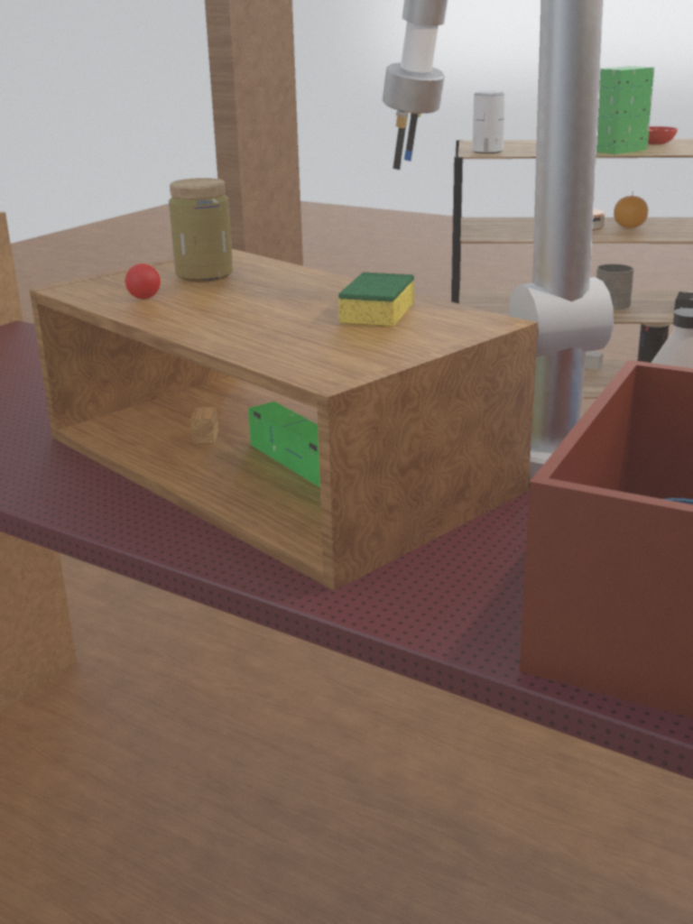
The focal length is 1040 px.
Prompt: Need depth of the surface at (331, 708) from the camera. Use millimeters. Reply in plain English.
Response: 1925 millimeters or so.

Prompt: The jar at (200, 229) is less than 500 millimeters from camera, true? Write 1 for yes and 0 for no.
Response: 0

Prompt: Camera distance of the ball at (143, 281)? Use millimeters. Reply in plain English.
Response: The depth is 1146 millimeters.

